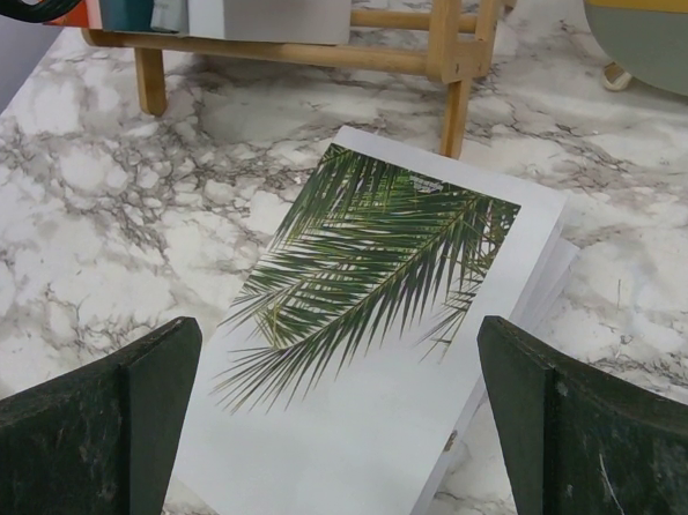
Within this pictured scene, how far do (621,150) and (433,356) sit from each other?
0.810ft

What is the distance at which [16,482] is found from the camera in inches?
2.74

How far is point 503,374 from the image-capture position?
0.410ft

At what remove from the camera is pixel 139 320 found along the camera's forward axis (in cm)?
46.3

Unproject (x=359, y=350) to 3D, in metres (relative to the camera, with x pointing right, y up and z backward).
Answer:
(0.009, -0.057, -0.305)

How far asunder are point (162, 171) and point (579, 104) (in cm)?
41.1

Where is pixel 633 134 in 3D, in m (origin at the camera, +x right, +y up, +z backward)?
(0.234, 0.100, -0.398)

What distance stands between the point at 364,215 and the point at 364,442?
0.15 m

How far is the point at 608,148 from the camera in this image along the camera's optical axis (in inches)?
15.71

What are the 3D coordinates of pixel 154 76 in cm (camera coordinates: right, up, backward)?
(-20.1, 19.1, -53.6)

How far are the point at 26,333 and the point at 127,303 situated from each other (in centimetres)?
11.5

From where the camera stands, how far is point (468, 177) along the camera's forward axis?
331 mm

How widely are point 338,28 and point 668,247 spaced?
1.055ft

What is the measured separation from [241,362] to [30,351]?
0.28 metres

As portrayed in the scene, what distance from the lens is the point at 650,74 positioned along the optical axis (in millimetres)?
372

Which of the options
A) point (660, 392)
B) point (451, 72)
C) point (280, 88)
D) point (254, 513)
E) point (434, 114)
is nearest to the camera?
point (254, 513)

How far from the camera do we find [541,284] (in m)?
0.34

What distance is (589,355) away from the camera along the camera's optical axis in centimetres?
34.0

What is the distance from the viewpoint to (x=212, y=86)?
1.862 feet

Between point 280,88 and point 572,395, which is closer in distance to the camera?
point 572,395

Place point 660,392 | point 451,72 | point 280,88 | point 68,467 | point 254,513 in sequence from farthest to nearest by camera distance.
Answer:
1. point 280,88
2. point 451,72
3. point 660,392
4. point 254,513
5. point 68,467

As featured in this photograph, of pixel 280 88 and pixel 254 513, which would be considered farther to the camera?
pixel 280 88

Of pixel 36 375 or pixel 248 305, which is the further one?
pixel 36 375
